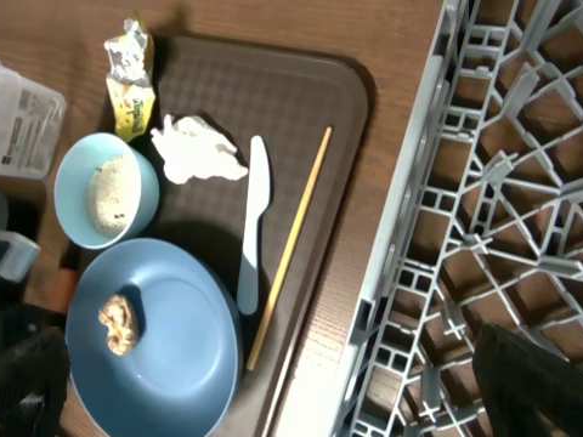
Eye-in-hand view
Along the line the hand is pointing, how far ahead of the fingertips does the tray at (271, 92) lie? A rough figure will do. Still 33 centimetres.
Right or left: which way to slide the gripper toward the knife at (258, 200)? Left, no doubt.
My fingers vs the light blue cup at (98, 147): how far apart, left to right? A rough figure will do. It's 19 centimetres to the left.
Which way and how far, horizontally and vertically, to line the fingers up with the tray at (271, 92)? A rough figure will do. Approximately 1 centimetre to the left and 2 centimetres up.
How far must the end effector move forward until its tips are level with the rice at (114, 194)? A rough figure will do. Roughly 33 centimetres.
Moving forward 70 centimetres along where it's aimed, does the hand stay short of the light blue cup at (98, 147)? No
Tell me the sideways distance I'd have to cover to line up with the rice at (114, 194). A rough figure will do. 18 centimetres to the left, approximately.
